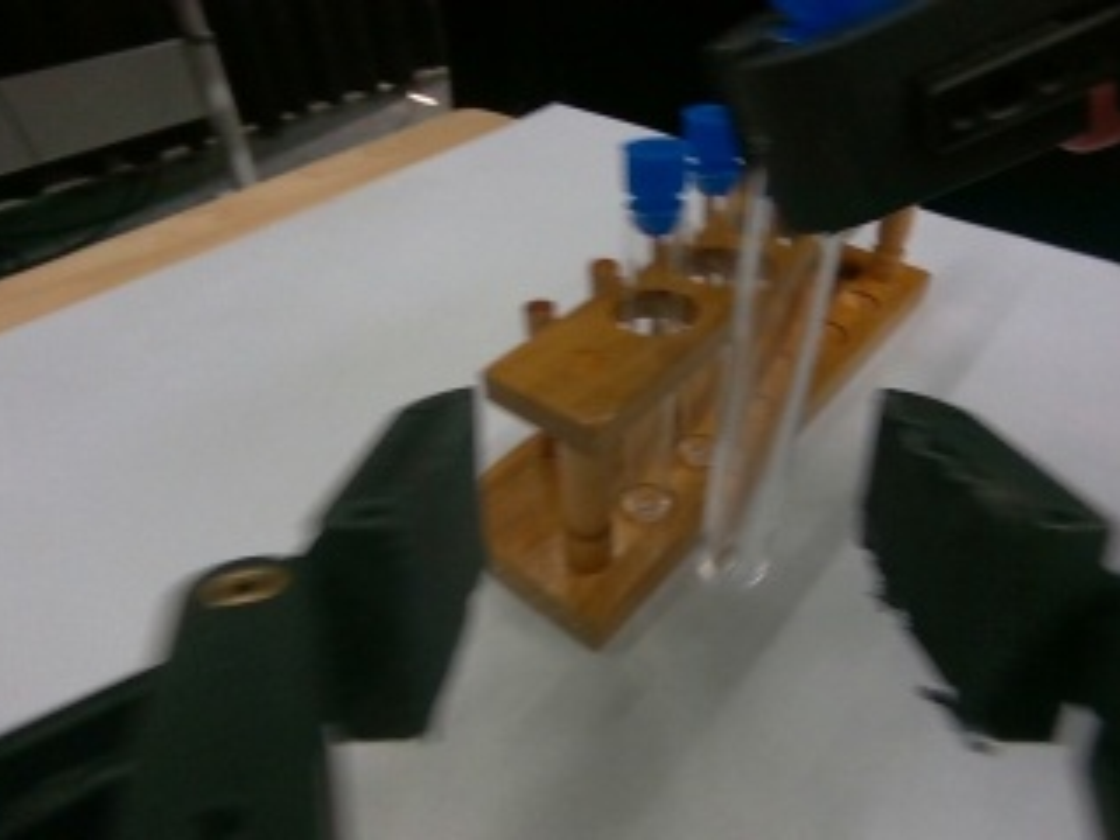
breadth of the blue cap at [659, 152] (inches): 0.5
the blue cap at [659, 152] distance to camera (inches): 7.0
